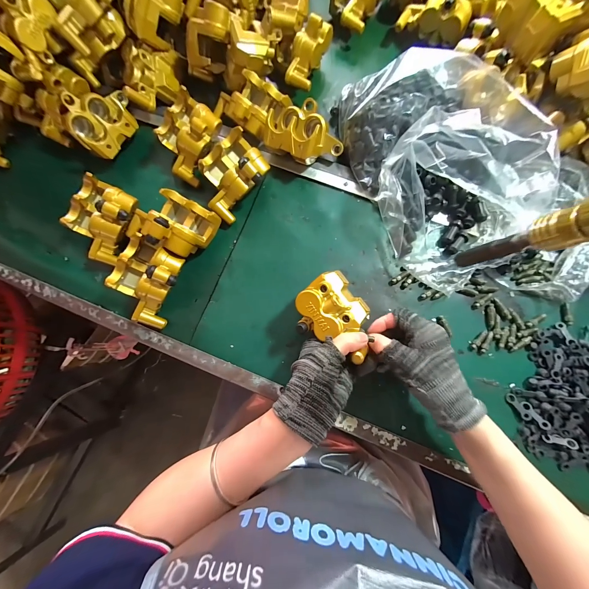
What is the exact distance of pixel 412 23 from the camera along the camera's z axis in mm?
375

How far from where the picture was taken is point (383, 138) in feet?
1.009

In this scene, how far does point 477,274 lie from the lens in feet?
1.030

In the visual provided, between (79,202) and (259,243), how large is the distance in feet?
0.747

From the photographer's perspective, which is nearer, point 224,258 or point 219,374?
point 219,374

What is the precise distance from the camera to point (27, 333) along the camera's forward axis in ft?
1.660

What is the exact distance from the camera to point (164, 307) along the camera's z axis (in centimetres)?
32.3

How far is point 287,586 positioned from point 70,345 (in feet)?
2.146

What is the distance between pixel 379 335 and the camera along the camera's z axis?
25.1cm

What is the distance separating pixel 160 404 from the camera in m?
1.066

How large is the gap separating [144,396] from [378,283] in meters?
1.098

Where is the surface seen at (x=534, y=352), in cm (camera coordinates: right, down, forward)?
(28.6, 6.9, 29.6)

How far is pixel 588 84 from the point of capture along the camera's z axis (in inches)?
10.26

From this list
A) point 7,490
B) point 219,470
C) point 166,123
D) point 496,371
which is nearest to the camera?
point 219,470

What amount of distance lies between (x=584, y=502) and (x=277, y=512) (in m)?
0.344

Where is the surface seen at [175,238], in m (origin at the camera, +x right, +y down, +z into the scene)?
(-0.139, -0.066, 0.290)

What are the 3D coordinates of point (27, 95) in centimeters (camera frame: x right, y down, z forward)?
(-36.1, -27.0, 33.6)

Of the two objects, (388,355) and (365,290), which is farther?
(365,290)

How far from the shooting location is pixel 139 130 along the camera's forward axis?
1.195 ft

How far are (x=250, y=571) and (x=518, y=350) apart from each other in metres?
0.348

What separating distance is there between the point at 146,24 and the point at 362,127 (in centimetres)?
31.2

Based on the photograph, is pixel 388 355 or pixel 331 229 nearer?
pixel 388 355

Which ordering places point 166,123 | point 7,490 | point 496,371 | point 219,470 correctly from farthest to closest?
point 7,490, point 166,123, point 496,371, point 219,470
